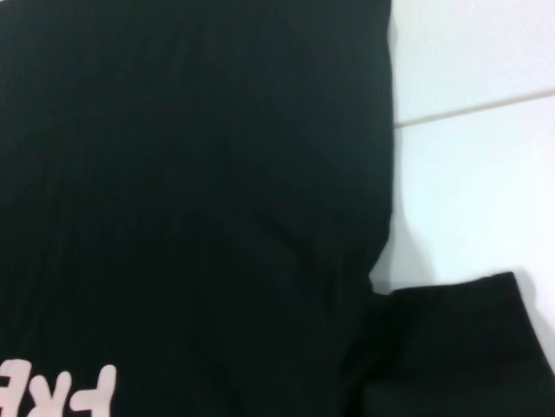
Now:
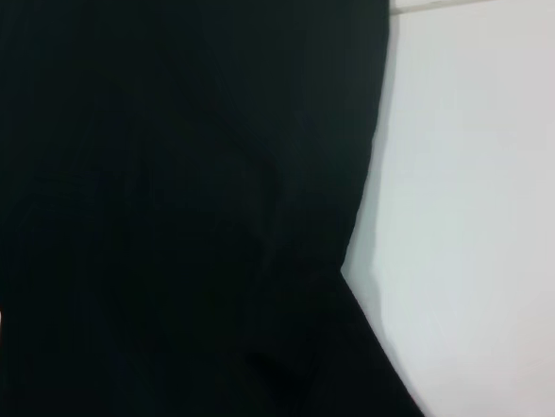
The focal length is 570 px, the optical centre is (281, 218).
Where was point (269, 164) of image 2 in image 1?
[305, 245]
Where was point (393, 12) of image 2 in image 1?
[396, 126]
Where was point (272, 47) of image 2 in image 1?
[305, 155]
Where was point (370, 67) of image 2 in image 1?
[379, 167]
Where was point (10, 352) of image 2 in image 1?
[121, 397]
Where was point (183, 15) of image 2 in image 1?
[239, 133]
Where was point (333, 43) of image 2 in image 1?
[351, 150]
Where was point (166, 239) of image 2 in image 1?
[231, 307]
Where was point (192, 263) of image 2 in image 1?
[250, 324]
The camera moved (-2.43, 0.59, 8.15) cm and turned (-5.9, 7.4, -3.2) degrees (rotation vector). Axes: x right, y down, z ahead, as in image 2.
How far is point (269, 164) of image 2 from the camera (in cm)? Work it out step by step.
In image 1: (305, 245)
Lens distortion: small
Without the rotation = (305, 245) rotated by (5.9, -7.4, 3.2) degrees = (231, 185)
Disparity in x = 231 - 269 = -38 px
Pixels from centre = 231 - 281 = -50 px
Depth = (focal length * move right - pixels from centre * move ahead) / disparity = (570 * (-2.43) - (-50) * 8.15) / (-38) = (-1385.1 - (-407.5)) / (-38) = -977.6 / (-38) = 25.7 cm
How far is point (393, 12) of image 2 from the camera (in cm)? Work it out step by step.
In image 1: (396, 126)
Lens distortion: small
Without the rotation = (396, 126) rotated by (5.9, -7.4, 3.2) degrees = (329, 71)
Disparity in x = 329 - 393 = -64 px
Pixels from centre = 329 - 281 = 48 px
Depth = (focal length * move right - pixels from centre * move ahead) / disparity = (570 * (-2.43) - 48 * 8.15) / (-64) = (-1385.1 - 391.2) / (-64) = -1776.3 / (-64) = 27.8 cm
